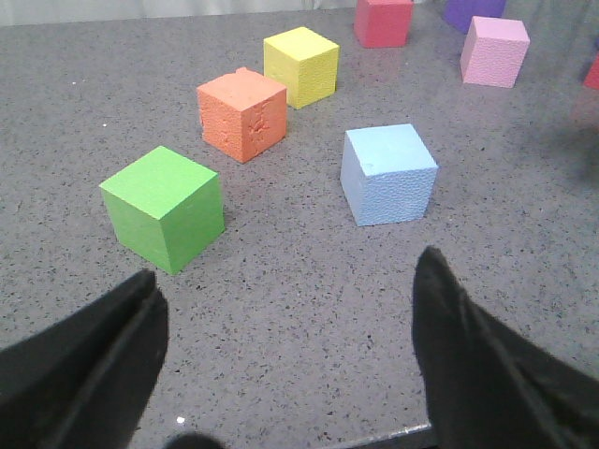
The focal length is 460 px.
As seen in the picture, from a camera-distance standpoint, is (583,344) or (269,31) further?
(269,31)

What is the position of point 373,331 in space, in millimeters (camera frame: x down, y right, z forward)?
(89, 51, 319)

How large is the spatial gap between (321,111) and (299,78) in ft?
0.16

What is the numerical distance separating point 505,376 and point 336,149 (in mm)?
402

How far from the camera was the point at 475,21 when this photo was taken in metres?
0.57

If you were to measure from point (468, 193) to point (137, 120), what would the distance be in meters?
0.35

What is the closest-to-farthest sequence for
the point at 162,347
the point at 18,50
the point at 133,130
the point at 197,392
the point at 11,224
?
the point at 162,347, the point at 197,392, the point at 11,224, the point at 133,130, the point at 18,50

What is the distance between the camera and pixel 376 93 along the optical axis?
0.55m

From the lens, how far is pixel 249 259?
1.188 feet

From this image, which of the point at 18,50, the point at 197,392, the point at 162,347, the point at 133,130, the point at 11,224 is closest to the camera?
the point at 162,347

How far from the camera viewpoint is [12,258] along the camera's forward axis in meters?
0.36

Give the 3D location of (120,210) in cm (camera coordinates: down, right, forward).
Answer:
(0.5, -12.9, 33.1)

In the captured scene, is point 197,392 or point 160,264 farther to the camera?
point 160,264

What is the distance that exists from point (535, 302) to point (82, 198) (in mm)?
378

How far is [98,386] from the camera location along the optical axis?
79 millimetres

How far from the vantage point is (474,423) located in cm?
8.5

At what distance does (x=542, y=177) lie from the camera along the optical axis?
1.458ft

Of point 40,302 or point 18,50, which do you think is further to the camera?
point 18,50

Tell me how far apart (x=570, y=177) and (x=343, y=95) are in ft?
0.83

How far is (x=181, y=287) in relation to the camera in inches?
13.43

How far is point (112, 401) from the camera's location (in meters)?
0.08

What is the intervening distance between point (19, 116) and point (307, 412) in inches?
17.06

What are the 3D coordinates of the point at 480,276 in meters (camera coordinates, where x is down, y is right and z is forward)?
(0.056, 0.139, 0.357)
